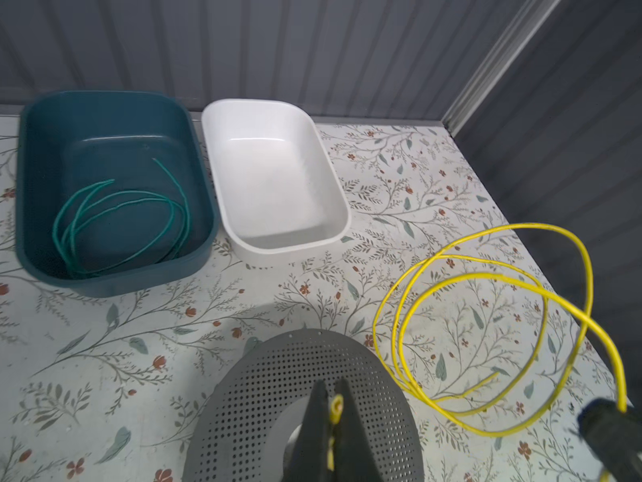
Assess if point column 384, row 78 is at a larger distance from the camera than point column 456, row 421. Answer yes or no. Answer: yes
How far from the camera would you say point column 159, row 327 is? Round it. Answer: 30 cm
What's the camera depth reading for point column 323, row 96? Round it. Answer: 55 cm
